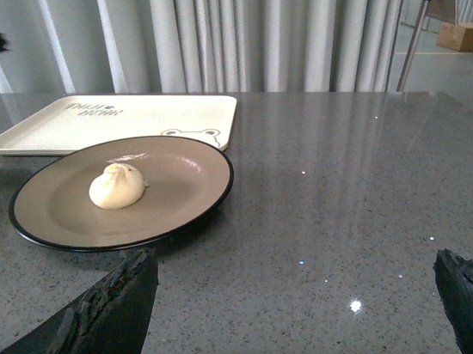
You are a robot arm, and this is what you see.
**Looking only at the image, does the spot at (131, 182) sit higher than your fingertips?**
Yes.

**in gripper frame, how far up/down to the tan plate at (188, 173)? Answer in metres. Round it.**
0.13 m down.

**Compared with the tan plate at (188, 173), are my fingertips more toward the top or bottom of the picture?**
Bottom.

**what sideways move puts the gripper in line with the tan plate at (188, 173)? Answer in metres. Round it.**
0.10 m to the left.

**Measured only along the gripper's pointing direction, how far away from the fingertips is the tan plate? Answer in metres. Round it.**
0.29 m.

